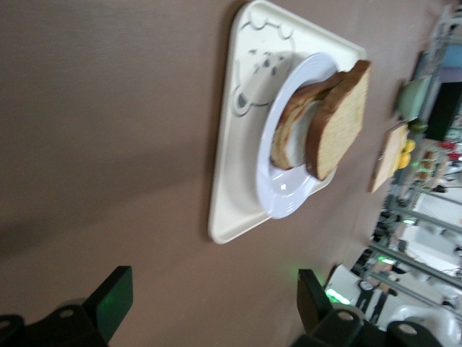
How far must you still advance to be level with the tray at pixel (270,40) in millimetres? Format: JSON
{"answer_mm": 159}

To center the plate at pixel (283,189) on the gripper's axis, what sideways and vertical motion is required in millimetres? Format: JSON Positive means right and down.
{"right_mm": 82, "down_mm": -22}

Test item: indicate whether the tray at pixel (270,40) is located left or right of the gripper. Format: JSON
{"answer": "right"}

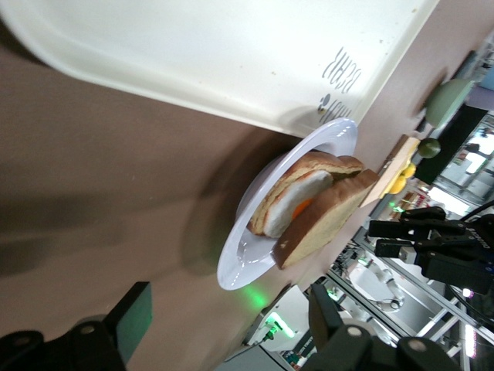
How far must you still advance to be level with the plate at pixel (245,259) in millimetres? Format: JSON
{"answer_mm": 160}

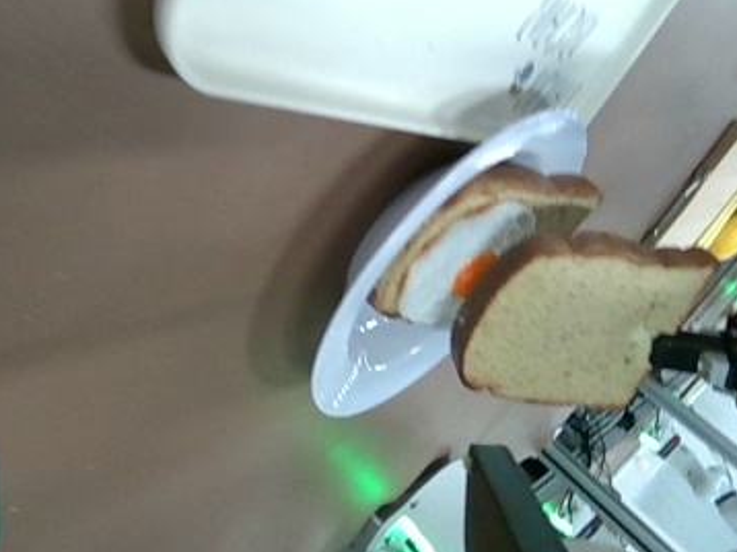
How far must you still advance to be level with the plate at pixel (373,357) in millimetres? Format: JSON
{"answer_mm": 303}

